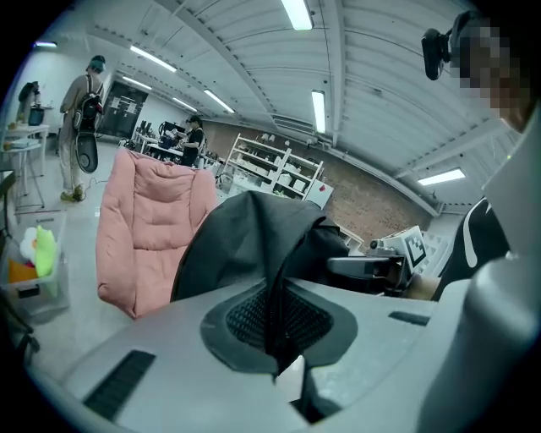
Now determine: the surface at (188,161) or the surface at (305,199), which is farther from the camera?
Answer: Measured from the camera, the farther of the surface at (188,161) and the surface at (305,199) is the surface at (305,199).
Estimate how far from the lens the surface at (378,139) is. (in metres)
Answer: The surface at (378,139) is at a depth of 2.11 metres.
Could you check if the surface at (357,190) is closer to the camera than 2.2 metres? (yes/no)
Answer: No
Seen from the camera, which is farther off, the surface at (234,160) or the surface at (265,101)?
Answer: Of the surface at (234,160) and the surface at (265,101), the more remote from the camera is the surface at (234,160).
